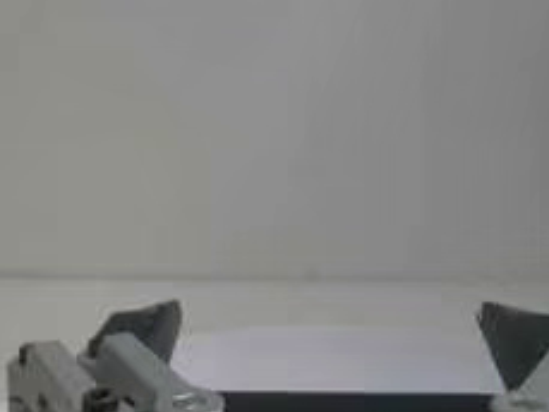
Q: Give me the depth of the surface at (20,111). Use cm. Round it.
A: About 62 centimeters
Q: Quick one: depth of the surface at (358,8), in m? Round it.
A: About 0.60 meters
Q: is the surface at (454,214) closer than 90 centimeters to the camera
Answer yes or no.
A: Yes
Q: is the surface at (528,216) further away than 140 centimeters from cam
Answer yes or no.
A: No
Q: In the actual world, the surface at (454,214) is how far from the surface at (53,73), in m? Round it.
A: About 0.34 meters
